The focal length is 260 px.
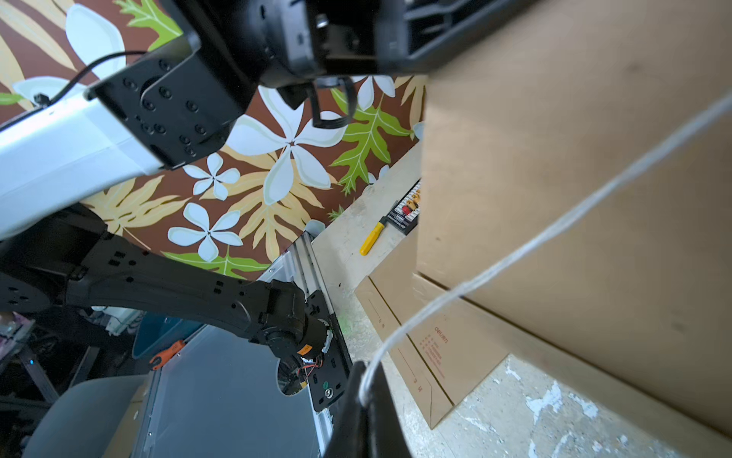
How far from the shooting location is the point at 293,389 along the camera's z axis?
0.444 m

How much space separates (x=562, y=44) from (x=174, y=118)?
19.0 centimetres

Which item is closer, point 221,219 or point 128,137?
point 128,137

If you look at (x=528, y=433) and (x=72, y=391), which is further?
(x=72, y=391)

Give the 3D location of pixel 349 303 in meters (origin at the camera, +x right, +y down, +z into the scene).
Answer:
(-0.029, 0.134, 0.489)

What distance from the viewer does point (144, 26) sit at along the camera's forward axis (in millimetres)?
397

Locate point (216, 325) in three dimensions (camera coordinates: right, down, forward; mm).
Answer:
(-193, 118, 334)

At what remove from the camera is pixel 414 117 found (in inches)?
26.27

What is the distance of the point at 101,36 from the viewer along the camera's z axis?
1.260ft

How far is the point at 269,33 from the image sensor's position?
13.2 cm

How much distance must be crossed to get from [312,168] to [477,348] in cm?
48.9

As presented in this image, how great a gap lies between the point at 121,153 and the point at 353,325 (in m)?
0.381

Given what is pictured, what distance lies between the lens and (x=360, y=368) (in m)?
0.088

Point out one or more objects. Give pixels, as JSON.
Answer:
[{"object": "white string", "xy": [555, 226]}]

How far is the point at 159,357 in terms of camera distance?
2.350ft

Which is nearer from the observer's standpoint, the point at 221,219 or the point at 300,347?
the point at 300,347

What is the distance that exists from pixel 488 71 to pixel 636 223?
2.84 inches

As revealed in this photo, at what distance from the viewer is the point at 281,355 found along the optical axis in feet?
1.278
